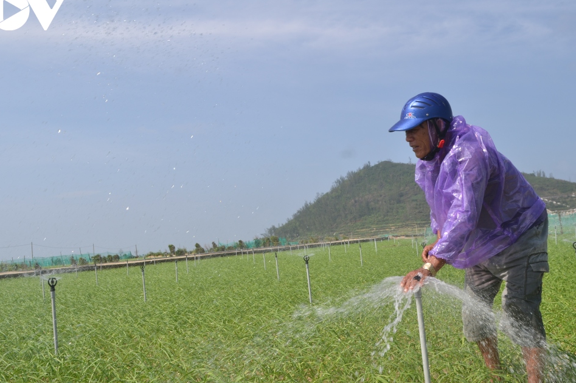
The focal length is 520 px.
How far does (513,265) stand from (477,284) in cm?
37

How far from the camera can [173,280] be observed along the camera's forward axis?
15.9 m

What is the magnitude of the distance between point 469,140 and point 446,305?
354 centimetres

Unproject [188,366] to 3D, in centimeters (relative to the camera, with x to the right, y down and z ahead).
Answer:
(-81, 143, 417)

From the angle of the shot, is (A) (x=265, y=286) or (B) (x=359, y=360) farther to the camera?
(A) (x=265, y=286)

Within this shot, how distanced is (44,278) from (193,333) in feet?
51.8

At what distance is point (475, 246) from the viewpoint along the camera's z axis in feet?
10.2

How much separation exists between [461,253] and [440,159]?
585 millimetres

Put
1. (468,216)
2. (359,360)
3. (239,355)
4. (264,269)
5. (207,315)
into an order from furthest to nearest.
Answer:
(264,269)
(207,315)
(239,355)
(359,360)
(468,216)

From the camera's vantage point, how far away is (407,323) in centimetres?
513

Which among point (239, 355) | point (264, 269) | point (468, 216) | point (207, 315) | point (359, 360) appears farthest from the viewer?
point (264, 269)

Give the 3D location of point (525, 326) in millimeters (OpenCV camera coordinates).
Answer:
(1385, 791, 2978)

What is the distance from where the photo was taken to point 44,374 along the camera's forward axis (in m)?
4.08

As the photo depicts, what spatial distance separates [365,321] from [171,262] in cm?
3082

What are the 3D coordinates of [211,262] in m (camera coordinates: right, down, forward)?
(-4.15, 3.87, 27.82)

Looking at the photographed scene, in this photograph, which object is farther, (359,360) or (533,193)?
(359,360)

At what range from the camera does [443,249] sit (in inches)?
105

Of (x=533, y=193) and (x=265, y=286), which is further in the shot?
(x=265, y=286)

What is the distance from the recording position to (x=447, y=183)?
2908 mm

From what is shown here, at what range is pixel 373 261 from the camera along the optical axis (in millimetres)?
17527

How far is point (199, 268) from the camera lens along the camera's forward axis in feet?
70.4

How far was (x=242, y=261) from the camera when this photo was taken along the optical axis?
86.5 feet

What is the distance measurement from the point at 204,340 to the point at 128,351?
783 millimetres
